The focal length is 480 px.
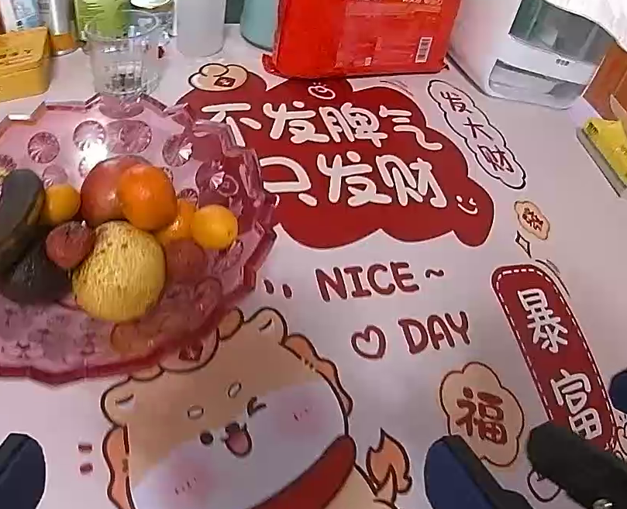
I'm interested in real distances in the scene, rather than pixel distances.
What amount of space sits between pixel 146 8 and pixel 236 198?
0.362 metres

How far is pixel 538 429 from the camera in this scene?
13.9 cm

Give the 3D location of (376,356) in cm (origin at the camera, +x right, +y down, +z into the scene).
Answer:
(5.0, 7.8, 36.5)

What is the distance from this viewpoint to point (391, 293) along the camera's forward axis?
0.406m

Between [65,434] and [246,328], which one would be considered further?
[246,328]

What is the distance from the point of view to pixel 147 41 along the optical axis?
457 millimetres

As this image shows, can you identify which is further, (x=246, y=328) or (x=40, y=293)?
(x=246, y=328)

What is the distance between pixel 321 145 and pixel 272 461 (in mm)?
334

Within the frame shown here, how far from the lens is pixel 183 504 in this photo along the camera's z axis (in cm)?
26.3

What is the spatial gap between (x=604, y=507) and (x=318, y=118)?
0.496m

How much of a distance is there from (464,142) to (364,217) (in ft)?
0.736

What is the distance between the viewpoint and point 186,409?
30.4 cm

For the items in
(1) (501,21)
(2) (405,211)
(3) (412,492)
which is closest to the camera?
(3) (412,492)

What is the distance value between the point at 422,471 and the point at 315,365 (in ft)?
0.372

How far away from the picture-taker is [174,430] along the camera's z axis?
293mm

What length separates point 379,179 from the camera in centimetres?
49.5

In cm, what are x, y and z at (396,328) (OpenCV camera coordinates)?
(6.9, 5.9, 38.5)

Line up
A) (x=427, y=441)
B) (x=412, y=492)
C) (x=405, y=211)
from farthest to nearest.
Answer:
1. (x=405, y=211)
2. (x=427, y=441)
3. (x=412, y=492)

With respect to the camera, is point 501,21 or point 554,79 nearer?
point 501,21

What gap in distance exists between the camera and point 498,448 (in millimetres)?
339

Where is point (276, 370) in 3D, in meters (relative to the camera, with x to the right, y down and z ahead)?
(-0.026, 0.084, 0.337)

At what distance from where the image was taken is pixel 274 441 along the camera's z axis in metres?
0.305

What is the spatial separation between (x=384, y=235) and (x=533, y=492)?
264mm
